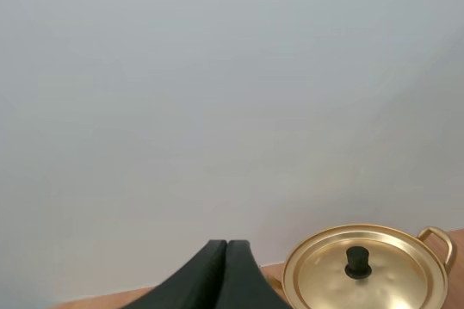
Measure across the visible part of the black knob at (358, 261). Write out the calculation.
Real span ≈ 3.3 cm
Edges: (358, 246), (358, 278)
Span in pixels = 278 - 246 = 32 px
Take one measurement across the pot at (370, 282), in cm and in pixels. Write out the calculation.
Real span ≈ 15.2 cm
Edges: (285, 294), (444, 300)
Span in pixels = √((444 - 285)² + (300 - 294)²) = 159 px
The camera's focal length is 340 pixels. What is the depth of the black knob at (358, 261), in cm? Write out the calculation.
Distance from the camera = focal length × real span / span in pixels = 340 × 3.3 / 32 = 35.1 cm
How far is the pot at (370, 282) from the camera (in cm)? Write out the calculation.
Distance from the camera = focal length × real span / span in pixels = 340 × 15.2 / 159 = 32.5 cm
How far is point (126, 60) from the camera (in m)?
0.356
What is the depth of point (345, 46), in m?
0.373
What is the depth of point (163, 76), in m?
0.368
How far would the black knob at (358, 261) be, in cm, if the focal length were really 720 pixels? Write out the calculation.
Distance from the camera = focal length × real span / span in pixels = 720 × 3.3 / 32 = 74.2 cm
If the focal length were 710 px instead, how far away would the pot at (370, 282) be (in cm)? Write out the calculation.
Distance from the camera = focal length × real span / span in pixels = 710 × 15.2 / 159 = 67.9 cm
